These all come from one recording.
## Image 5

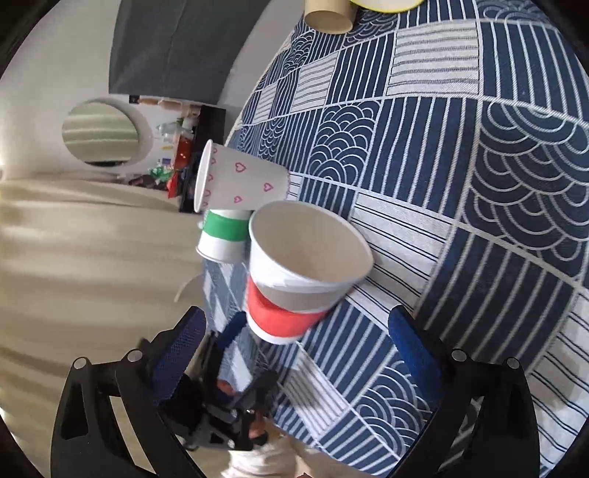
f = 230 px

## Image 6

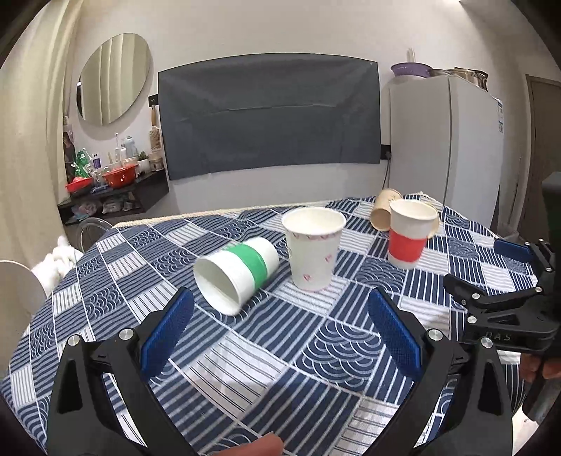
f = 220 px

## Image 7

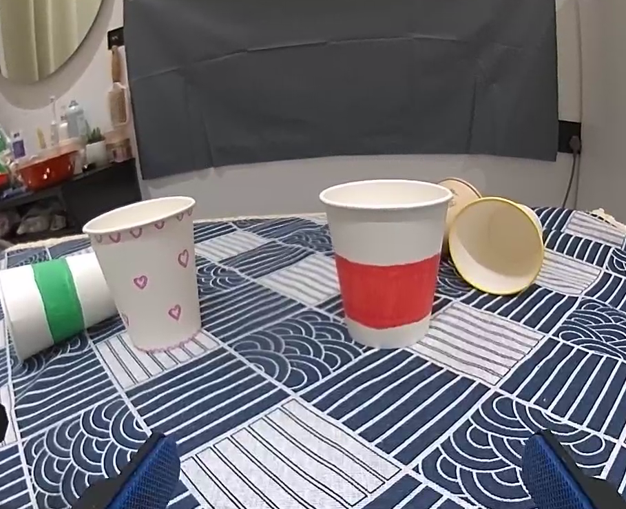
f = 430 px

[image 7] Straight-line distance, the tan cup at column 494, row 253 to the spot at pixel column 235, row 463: 24 centimetres.
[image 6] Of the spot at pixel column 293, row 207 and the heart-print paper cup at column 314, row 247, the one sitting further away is the spot at pixel column 293, row 207.
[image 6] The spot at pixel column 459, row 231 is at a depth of 37 centimetres.
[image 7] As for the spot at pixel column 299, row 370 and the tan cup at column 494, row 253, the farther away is the tan cup at column 494, row 253.
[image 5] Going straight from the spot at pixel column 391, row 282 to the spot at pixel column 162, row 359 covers 12 centimetres.
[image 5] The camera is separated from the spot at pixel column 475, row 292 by 8 centimetres.
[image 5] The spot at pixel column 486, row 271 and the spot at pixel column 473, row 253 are 1 centimetre apart.
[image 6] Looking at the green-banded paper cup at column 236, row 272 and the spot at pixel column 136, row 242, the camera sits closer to the green-banded paper cup at column 236, row 272.
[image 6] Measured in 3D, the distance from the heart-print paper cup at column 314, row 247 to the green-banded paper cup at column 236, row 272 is 9 centimetres.
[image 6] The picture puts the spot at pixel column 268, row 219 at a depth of 47 centimetres.
